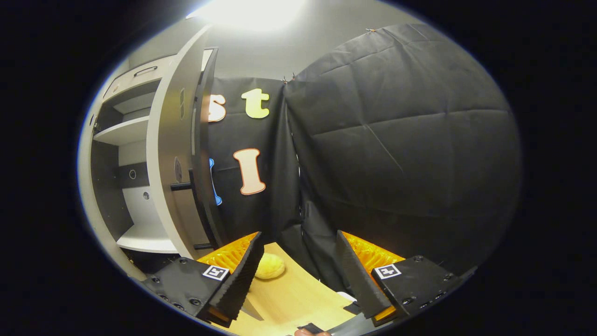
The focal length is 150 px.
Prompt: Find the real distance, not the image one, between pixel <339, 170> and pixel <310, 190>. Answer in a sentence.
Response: The straight-line distance between pixel <339, 170> and pixel <310, 190> is 34.4 cm.

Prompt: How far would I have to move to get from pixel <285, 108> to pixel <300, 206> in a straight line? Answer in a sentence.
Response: The real-world distance between pixel <285, 108> and pixel <300, 206> is approximately 83.1 cm.

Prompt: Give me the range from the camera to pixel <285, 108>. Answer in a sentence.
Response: The distance between the lens and pixel <285, 108> is 104.6 cm.

